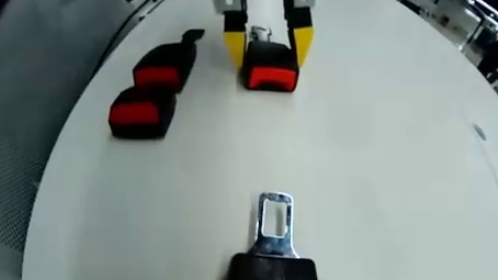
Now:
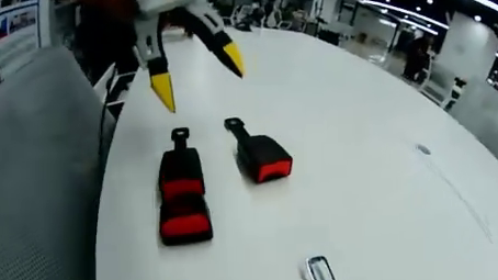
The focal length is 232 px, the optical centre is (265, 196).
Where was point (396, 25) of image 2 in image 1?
[480, 20]
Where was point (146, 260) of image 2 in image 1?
[92, 150]
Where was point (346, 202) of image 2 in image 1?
[359, 143]
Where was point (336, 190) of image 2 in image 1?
[351, 125]
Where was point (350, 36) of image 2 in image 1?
[431, 14]
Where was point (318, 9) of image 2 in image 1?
out of view
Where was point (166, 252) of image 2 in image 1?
[113, 144]
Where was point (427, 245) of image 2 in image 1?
[449, 242]
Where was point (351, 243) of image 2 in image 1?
[344, 195]
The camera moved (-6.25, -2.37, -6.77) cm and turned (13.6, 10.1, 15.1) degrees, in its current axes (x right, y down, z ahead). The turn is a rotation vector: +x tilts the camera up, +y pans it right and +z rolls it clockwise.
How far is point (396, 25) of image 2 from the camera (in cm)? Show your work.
Same point in image 1: (480, 20)
Lens distortion: too large to triangulate
Estimated depth ≈ 336.9 cm
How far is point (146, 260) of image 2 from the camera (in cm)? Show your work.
Same point in image 1: (92, 150)
Lens distortion: too large to triangulate
Estimated depth ≈ 19.8 cm
